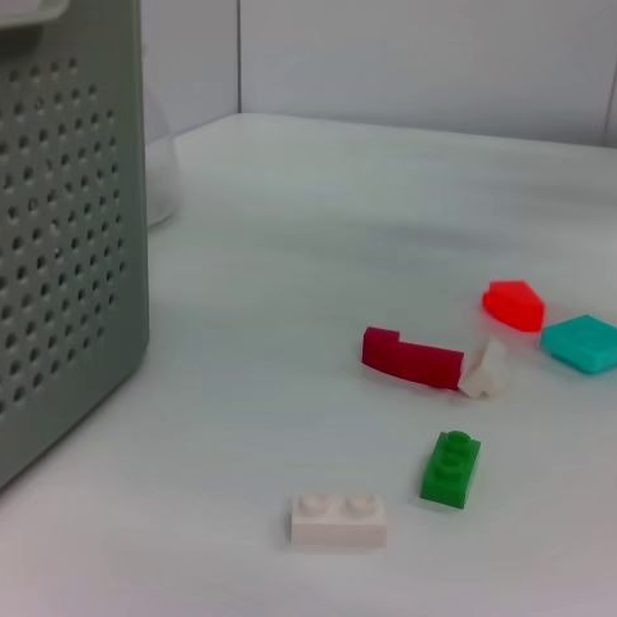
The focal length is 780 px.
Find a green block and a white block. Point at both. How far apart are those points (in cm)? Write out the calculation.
Green block: pixel (447, 476), depth ≈ 28.0 cm
White block: pixel (345, 521), depth ≈ 25.8 cm
Difference across the image ≈ 4.0 cm
Depth difference = 28.0 − 25.8 = 2.2 cm
Total distance = √(difference across the image² + depth difference²) = √(4.0² + 2.2²) = 4.6 cm
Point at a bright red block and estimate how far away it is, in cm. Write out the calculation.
Location: (510, 301)
Opposite edges: (489, 289), (543, 317)
Apparent size = √((543 − 489)² + (317 − 289)²) = 61 px
Real size ≈ 3.3 cm
Depth = focal length × real size ÷ apparent size = 780 × 3.3 ÷ 61 = 42.2 cm
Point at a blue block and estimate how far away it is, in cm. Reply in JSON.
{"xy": [588, 343], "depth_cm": 36.9}
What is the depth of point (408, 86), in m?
0.840
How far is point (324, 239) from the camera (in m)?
0.532
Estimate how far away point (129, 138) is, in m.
0.311
